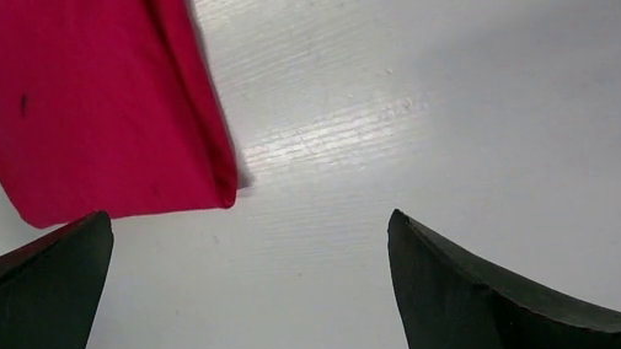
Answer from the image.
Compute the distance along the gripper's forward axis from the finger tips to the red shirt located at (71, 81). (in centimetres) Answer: ~18.3 cm.
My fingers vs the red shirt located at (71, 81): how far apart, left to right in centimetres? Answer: Left 13.4 cm.
